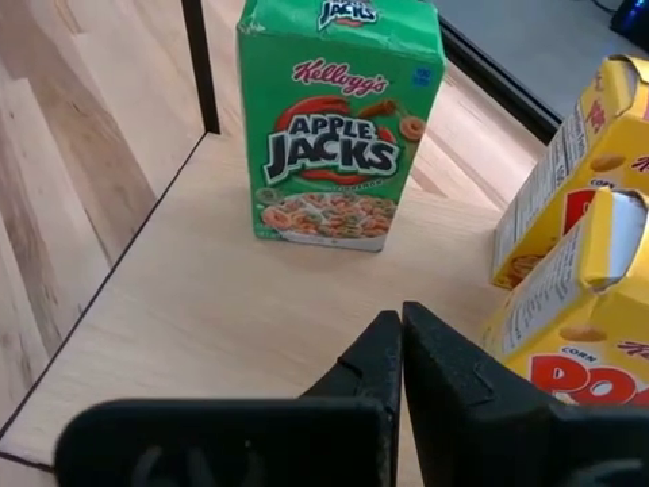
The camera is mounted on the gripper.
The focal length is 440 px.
Input: Could you check if the point at (x=379, y=75) is closer to the camera than 14 in? (yes/no)
Output: Yes.
Input: Guess how far the point at (x=267, y=429) is from the lens.
Output: 1.4 in.
Input: Now determine: the shelf board at (x=231, y=337) or the point at (x=269, y=20), which is farther from the camera?
Output: The shelf board at (x=231, y=337).
